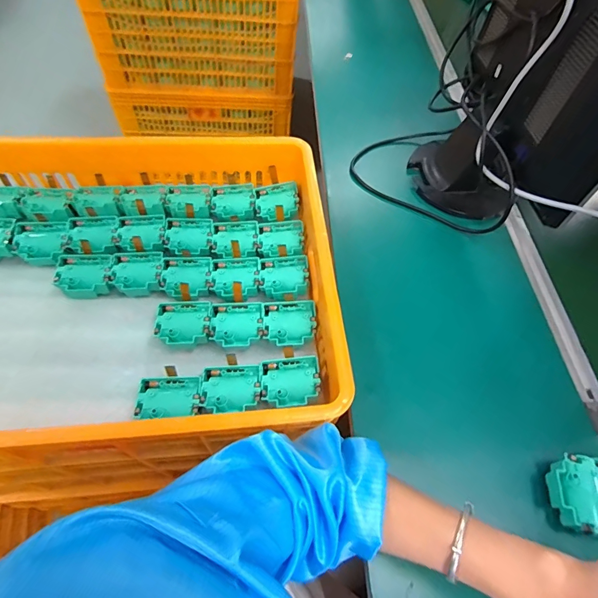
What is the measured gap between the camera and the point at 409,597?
378mm

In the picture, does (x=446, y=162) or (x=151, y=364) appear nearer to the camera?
(x=151, y=364)

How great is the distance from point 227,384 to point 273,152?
0.40 metres

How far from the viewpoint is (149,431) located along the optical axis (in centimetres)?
39.0

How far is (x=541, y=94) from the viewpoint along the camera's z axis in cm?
50.1

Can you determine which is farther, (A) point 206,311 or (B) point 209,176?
(B) point 209,176

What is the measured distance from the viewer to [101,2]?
110.1cm

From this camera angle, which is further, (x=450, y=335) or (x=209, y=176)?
(x=209, y=176)

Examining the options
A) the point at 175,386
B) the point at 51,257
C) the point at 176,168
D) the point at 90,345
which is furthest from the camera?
the point at 176,168

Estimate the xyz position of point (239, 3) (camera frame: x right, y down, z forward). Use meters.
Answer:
(-0.174, -0.869, 1.137)

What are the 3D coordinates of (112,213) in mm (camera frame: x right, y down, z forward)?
(-305, -140, 631)

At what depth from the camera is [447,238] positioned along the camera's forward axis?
62.2 centimetres

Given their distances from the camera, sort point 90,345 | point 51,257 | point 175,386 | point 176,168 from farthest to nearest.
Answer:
point 176,168, point 51,257, point 90,345, point 175,386

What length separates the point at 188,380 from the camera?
1.593 feet

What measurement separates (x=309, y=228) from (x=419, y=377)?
27.2 centimetres

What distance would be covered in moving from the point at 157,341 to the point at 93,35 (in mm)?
1133

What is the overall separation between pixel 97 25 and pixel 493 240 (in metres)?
1.28

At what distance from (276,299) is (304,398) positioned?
0.519 ft

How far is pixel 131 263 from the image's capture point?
1.943 ft

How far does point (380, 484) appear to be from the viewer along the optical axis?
347mm

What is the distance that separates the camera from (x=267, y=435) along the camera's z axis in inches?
13.96

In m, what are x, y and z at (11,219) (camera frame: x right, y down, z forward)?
(-0.448, -0.124, 0.603)

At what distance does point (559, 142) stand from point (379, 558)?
537 millimetres
